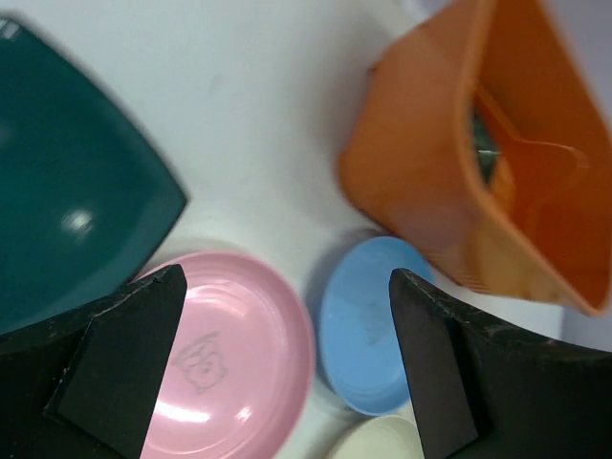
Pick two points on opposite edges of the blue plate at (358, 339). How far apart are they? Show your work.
Physical span ≈ 19.2 cm
Edges: (355, 409), (386, 237)
Apparent span = √((386 - 355)² + (409 - 237)²) = 175 px
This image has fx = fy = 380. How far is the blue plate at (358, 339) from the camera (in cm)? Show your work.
Distance = focal length · physical span / apparent span = 380 · 19.2 / 175 = 41.7 cm
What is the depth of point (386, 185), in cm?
37.1
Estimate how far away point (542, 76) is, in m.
0.470
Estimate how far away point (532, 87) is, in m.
0.489
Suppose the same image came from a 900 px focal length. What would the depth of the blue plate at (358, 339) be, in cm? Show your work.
Distance = focal length · physical span / apparent span = 900 · 19.2 / 175 = 98.7 cm
